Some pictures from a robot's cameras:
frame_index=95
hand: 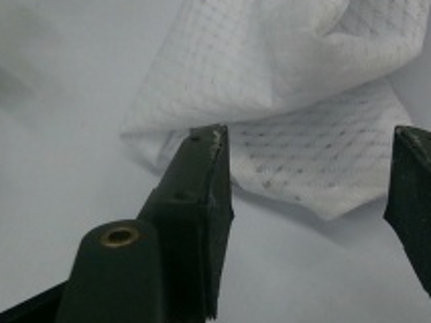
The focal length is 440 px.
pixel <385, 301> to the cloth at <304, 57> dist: 3.4 in
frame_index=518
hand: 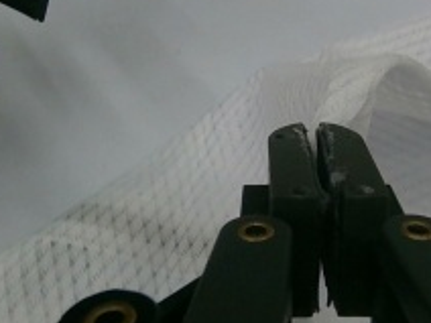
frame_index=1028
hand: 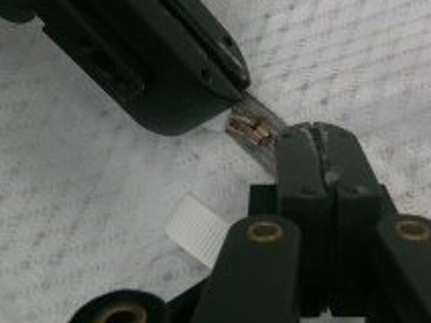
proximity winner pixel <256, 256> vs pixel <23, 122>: pixel <256, 256>
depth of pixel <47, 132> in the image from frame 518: 11.0 in
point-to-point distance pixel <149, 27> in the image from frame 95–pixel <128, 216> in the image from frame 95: 4.4 in
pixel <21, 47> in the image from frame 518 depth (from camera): 12.9 in
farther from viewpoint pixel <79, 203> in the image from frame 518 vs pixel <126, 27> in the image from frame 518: pixel <126, 27> in the image from frame 518
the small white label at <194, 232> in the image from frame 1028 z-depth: 3.2 in
